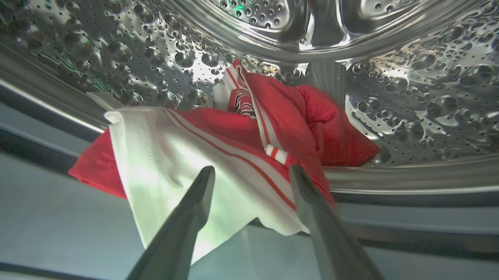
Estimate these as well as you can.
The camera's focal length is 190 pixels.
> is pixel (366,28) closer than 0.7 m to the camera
Yes
